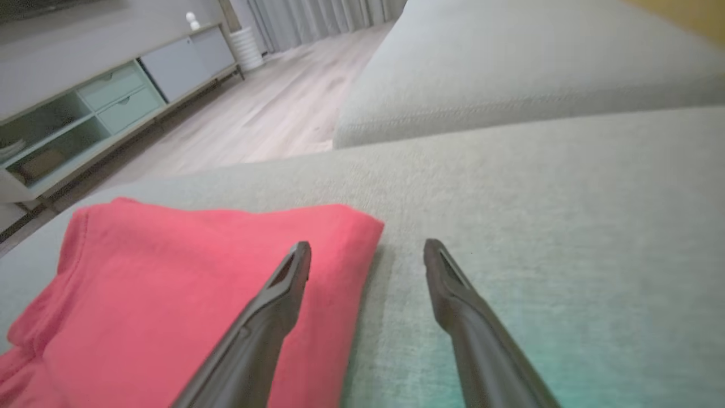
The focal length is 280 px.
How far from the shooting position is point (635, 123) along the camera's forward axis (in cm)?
20.6

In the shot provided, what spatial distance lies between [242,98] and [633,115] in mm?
2422

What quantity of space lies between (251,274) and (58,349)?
104 millimetres

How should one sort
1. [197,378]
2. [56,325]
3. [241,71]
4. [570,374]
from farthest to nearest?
[241,71]
[56,325]
[570,374]
[197,378]

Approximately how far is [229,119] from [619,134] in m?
2.03

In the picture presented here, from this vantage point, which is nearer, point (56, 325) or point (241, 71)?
point (56, 325)

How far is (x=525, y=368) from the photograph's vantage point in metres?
0.06

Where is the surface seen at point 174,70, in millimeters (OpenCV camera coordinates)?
(-1362, -1126, 1960)

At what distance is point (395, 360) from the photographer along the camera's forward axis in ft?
0.37

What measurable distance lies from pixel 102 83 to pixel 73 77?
34.4cm

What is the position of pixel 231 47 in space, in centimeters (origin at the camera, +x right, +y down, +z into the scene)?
(-118.4, -160.8, 246.2)

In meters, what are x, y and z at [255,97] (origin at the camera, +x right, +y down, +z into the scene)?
(-0.793, -0.957, 2.045)

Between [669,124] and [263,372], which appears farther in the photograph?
[669,124]

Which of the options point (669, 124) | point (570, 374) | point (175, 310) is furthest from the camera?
point (669, 124)

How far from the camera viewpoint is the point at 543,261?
0.13 m

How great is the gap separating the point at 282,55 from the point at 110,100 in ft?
6.37

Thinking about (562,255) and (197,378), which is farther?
(562,255)

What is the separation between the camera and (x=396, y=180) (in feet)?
0.70

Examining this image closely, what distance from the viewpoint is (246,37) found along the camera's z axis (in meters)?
2.66

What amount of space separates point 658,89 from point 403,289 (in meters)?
0.41

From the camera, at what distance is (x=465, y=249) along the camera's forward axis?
0.15 meters

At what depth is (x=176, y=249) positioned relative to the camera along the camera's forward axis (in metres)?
0.14

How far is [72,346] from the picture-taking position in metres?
0.12
